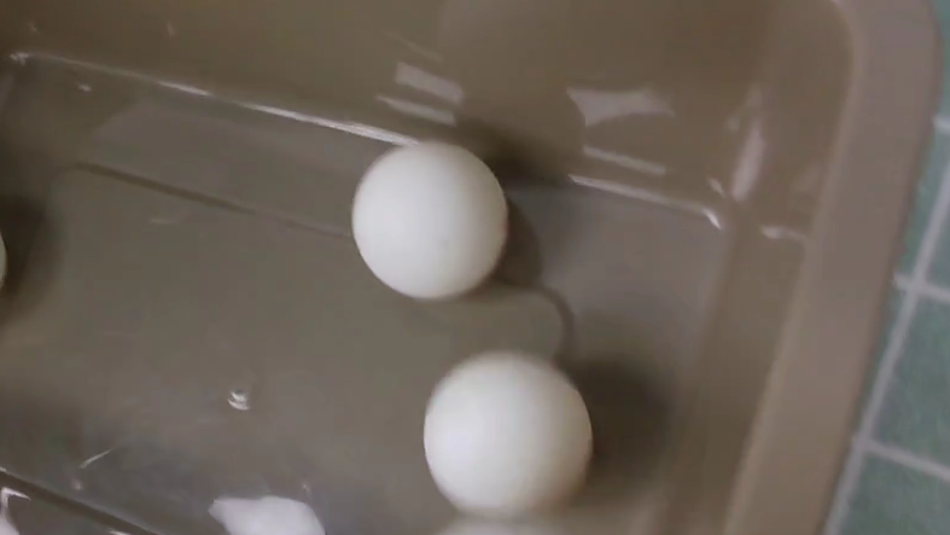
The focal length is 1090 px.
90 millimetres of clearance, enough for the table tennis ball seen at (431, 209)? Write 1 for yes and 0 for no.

1

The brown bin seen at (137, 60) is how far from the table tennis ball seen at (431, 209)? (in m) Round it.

0.13 metres.

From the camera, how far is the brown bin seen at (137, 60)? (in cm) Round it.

35 centimetres.

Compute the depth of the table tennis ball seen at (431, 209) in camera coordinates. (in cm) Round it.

28 centimetres.

